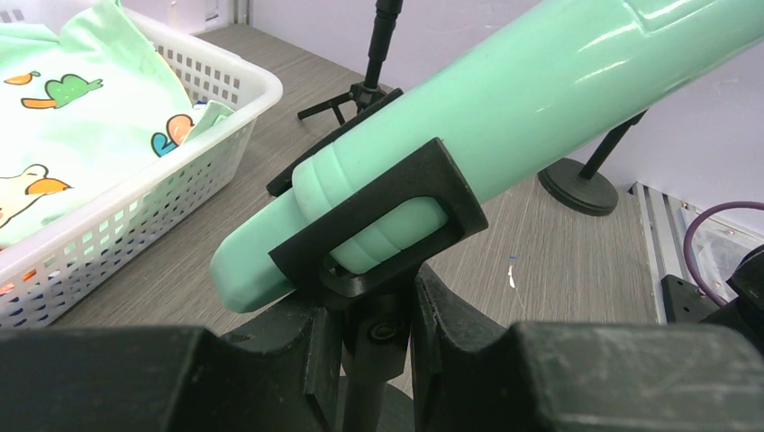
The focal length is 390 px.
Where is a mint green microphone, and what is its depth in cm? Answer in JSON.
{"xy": [590, 58], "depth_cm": 7.2}
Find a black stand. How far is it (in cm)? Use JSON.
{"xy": [577, 184], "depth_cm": 51.4}
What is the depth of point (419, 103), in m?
0.080
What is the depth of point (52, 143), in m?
0.277
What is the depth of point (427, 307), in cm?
9.3
